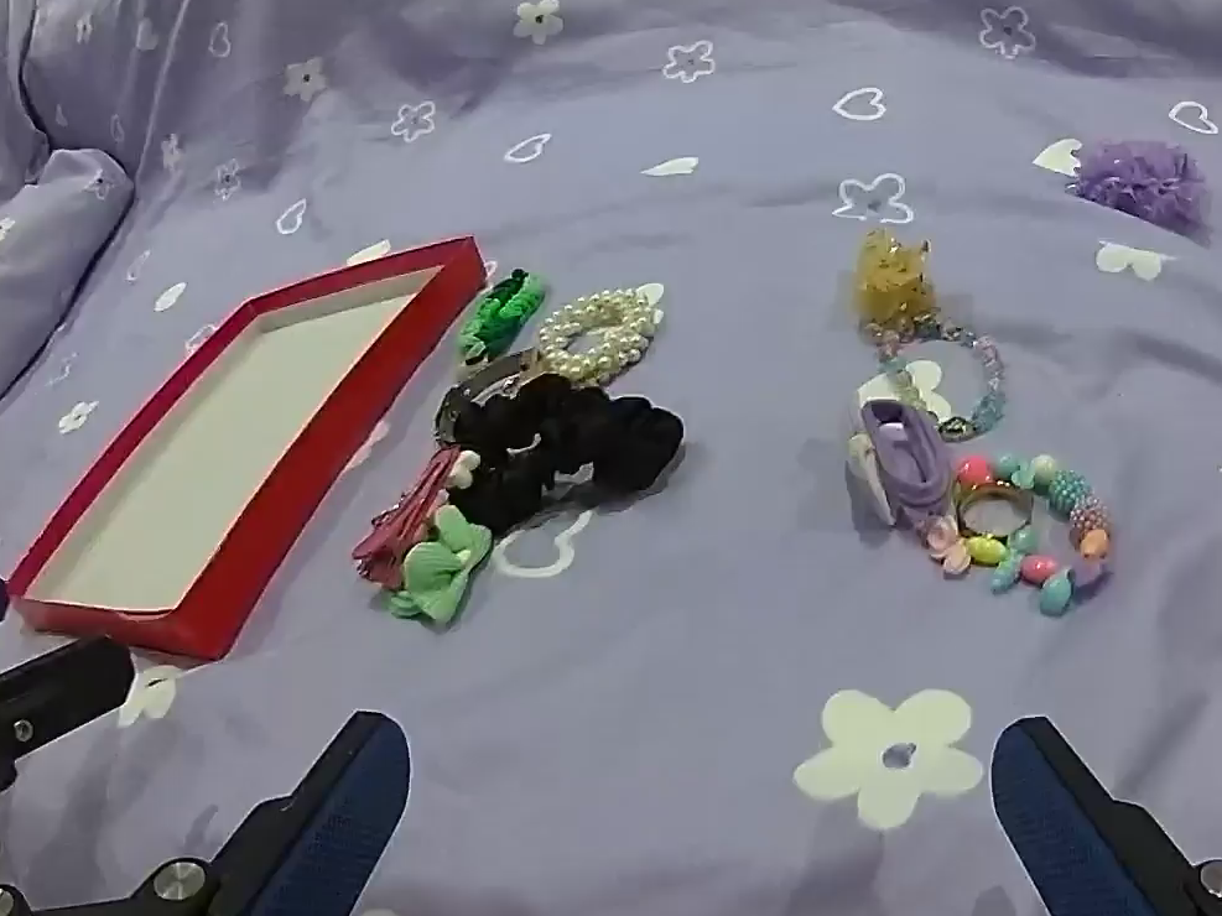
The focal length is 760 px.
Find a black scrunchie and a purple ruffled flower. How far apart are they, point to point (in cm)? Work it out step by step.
Black scrunchie: at (544, 432), depth ≈ 25.8 cm
Purple ruffled flower: at (1149, 181), depth ≈ 32.9 cm
Gap in the image plane ≈ 33.1 cm
Depth gap = 32.9 - 25.8 = 7.1 cm
Straight-line distance = √(gap in the image plane² + depth gap²) = √(33.1² + 7.1²) = 33.9 cm
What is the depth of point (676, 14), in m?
0.533
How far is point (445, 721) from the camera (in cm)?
18.6
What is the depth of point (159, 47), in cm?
56.5
